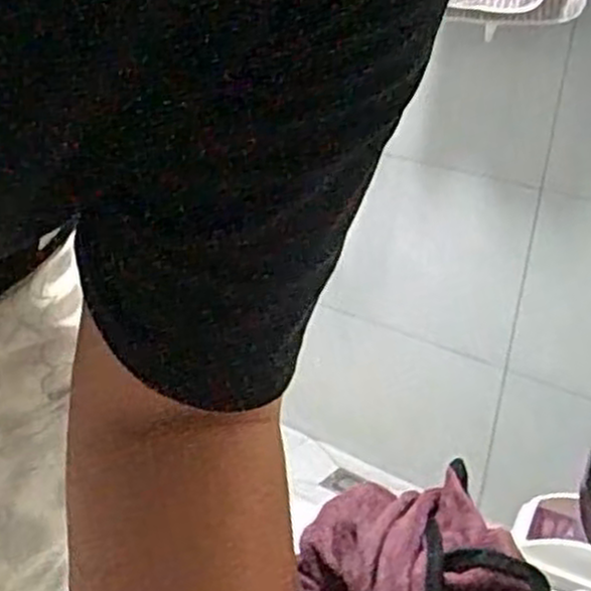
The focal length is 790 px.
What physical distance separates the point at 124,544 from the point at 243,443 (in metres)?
0.061

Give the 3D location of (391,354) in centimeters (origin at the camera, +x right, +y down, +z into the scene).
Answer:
(21.7, 13.1, 180.7)

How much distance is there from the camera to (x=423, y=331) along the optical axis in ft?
5.764

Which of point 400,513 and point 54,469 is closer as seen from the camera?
point 400,513

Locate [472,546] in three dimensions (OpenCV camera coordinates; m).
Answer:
(0.080, 0.111, 0.366)

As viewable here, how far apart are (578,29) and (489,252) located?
47.4cm

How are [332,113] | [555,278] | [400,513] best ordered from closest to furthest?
1. [332,113]
2. [400,513]
3. [555,278]

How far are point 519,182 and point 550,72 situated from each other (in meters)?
0.226

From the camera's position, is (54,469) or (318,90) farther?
(54,469)

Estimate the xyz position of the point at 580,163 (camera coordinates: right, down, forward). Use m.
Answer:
(0.542, -0.252, 1.479)

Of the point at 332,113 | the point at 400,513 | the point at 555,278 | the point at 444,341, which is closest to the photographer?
the point at 332,113

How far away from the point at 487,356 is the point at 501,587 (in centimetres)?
134.6

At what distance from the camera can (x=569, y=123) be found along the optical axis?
1467 mm

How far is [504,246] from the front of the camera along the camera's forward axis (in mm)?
1607

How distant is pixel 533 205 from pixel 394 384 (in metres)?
0.515

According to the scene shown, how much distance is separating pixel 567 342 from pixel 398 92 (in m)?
1.360

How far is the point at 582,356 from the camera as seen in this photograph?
4.982ft

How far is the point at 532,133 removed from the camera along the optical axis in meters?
1.525

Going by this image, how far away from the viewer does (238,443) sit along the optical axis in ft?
1.109

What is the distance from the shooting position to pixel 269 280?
13.67 inches

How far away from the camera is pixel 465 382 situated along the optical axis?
1.685 metres

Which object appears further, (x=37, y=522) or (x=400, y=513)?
(x=37, y=522)

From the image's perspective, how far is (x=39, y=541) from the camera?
1.803ft
